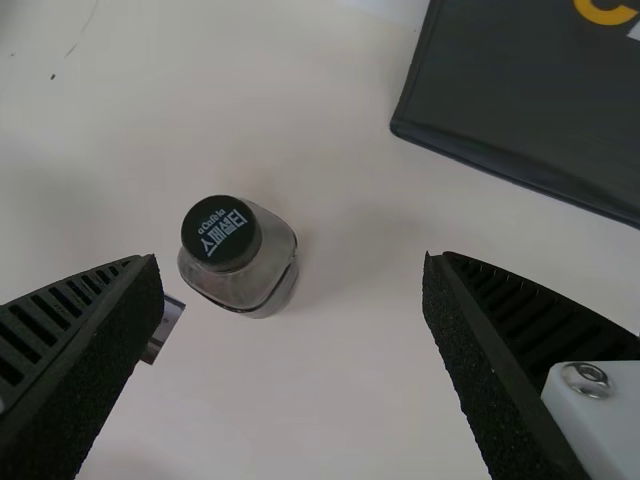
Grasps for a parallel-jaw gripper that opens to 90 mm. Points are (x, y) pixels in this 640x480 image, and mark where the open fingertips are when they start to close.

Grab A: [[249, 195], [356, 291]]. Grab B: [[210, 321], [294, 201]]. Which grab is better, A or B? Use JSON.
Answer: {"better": "B", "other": "slips"}

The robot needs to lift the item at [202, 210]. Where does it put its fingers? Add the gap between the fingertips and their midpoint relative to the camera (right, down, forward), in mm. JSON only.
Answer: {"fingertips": [[184, 286], [282, 214]], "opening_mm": 69, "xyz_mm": [-50, 6, 227]}

